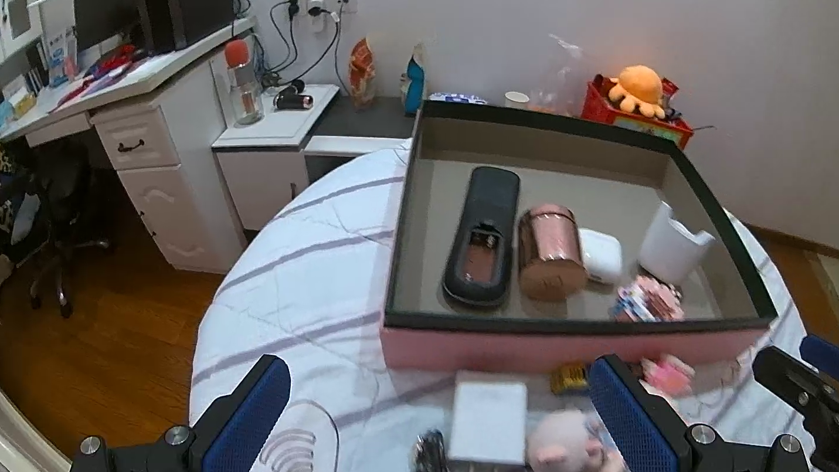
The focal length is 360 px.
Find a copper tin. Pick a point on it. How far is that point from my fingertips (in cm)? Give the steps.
Where the fingertips would meet: at (435, 347), depth ≈ 13.1 cm
Copper tin: at (547, 252), depth ≈ 21.9 cm
Ahead = object depth − fingertip depth = 21.9 − 13.1 = 8.8 cm
Right of the fingertips ≈ 7.0 cm
Down from the fingertips ≈ -3.5 cm
Straight-line distance = √(ahead² + right² + down²) = √(8.8² + 7.0² + (-3.5)²) = 11.8 cm
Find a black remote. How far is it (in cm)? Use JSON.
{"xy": [482, 236], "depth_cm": 26.4}
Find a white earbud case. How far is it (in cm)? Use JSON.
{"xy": [600, 254], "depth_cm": 25.0}
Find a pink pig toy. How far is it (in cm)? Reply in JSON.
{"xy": [562, 454], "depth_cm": 14.6}
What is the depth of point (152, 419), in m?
0.740
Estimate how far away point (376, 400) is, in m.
0.194
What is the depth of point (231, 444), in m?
0.068
